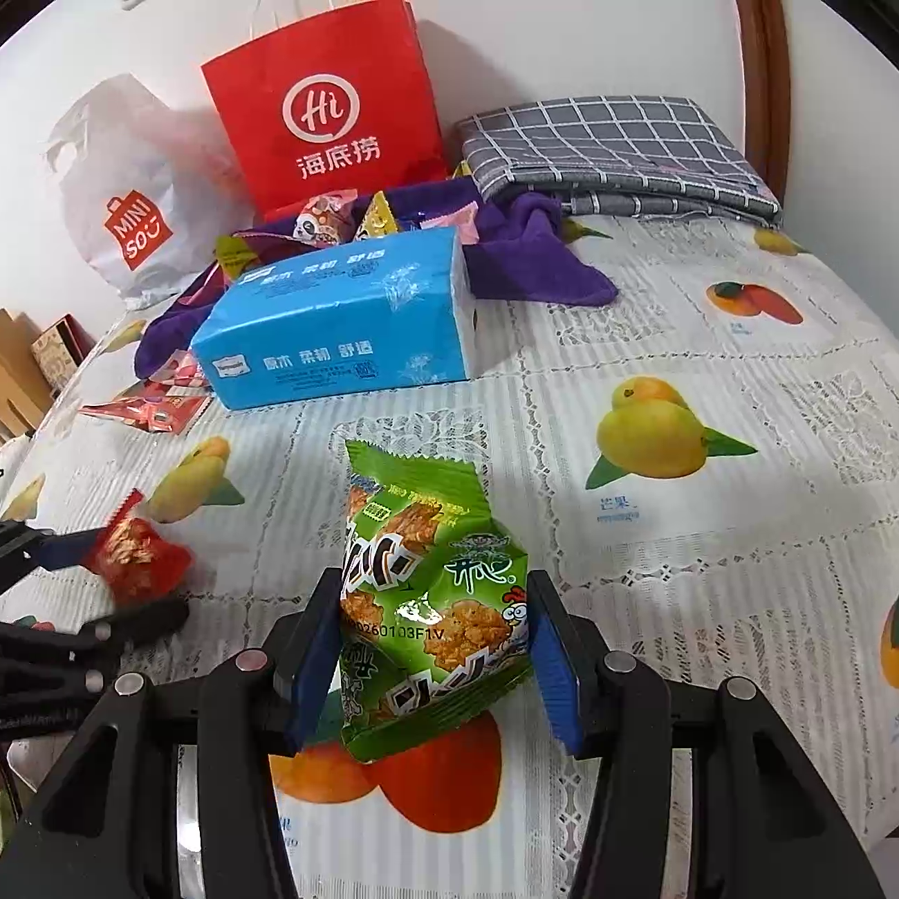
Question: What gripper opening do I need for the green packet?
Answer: 44 millimeters

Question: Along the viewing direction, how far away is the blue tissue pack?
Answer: 195 millimeters

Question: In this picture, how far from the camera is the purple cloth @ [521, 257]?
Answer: 246 millimeters

